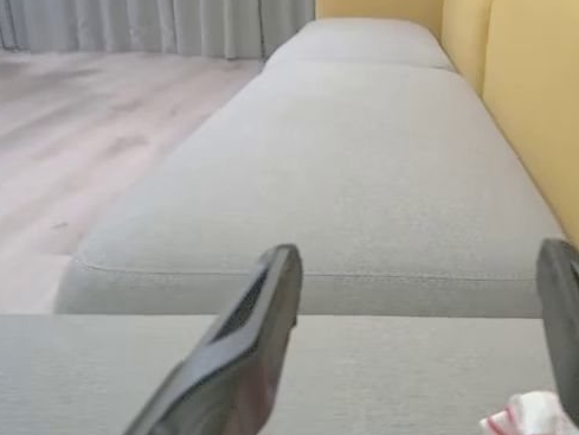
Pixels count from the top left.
The distance between the camera and the surface at [441, 17] comes out to 248 cm.
Measured from the camera, the surface at [259, 365] is 9 cm away.
From the lens, the surface at [381, 404] is about 34 cm away.
Of the surface at [206, 95] and the surface at [171, 181], the shallower in depth is the surface at [171, 181].
The surface at [25, 427] appears at a camera distance of 34 cm.
The surface at [323, 177] sits 72 cm from the camera.
